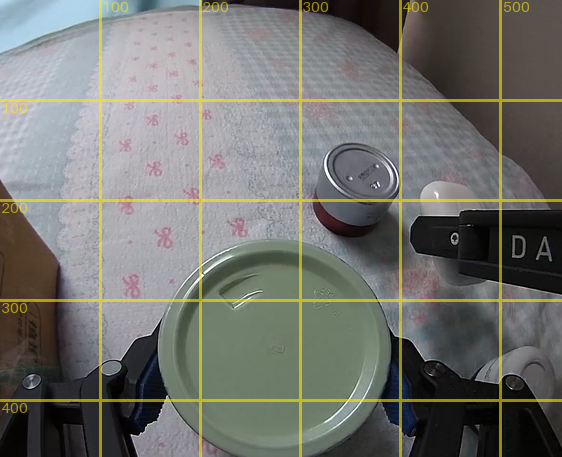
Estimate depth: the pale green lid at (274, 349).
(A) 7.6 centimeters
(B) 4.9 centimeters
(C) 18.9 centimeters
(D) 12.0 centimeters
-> A
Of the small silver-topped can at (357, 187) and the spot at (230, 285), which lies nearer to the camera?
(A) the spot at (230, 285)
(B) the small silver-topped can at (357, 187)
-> A
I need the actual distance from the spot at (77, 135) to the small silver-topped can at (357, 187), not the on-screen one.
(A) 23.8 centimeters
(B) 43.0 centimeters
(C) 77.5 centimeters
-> A
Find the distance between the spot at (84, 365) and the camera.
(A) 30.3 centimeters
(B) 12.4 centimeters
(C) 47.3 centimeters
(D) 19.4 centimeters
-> B
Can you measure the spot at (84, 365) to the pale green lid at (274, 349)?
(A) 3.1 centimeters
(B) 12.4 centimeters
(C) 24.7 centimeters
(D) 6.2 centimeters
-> B
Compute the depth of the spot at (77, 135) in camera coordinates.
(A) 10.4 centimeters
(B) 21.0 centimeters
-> B
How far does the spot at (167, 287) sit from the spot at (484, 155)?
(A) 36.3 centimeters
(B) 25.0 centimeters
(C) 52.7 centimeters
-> A
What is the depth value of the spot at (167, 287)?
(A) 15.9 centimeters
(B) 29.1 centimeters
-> A
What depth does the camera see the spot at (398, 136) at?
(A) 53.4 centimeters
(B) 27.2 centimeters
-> B
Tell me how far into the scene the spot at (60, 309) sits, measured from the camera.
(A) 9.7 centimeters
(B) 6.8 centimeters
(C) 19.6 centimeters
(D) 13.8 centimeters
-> D
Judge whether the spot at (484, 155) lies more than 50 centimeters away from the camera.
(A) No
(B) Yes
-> A
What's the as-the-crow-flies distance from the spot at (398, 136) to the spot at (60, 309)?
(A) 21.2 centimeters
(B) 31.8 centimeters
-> B
